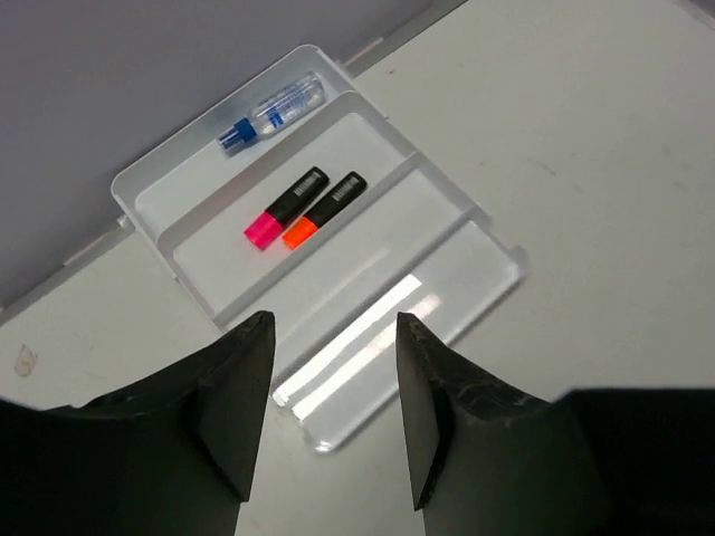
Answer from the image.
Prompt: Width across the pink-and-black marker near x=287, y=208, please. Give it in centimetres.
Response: Just about 2.8 centimetres.

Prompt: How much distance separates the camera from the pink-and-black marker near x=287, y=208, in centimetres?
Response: 45.2 centimetres, roughly.

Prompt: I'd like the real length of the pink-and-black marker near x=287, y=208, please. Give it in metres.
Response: I make the pink-and-black marker near x=287, y=208 about 0.105 metres.

